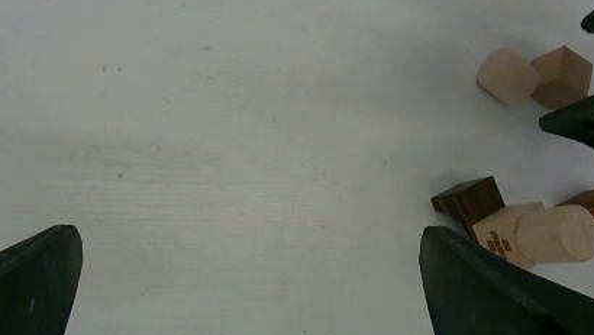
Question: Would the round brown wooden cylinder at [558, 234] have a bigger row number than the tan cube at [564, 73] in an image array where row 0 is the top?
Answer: Yes

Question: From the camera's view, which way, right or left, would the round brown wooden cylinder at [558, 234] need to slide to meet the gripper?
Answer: Left

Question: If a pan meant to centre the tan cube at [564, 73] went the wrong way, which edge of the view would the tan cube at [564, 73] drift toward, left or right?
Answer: Right

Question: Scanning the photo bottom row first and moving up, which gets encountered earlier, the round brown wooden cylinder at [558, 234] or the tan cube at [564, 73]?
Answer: The round brown wooden cylinder

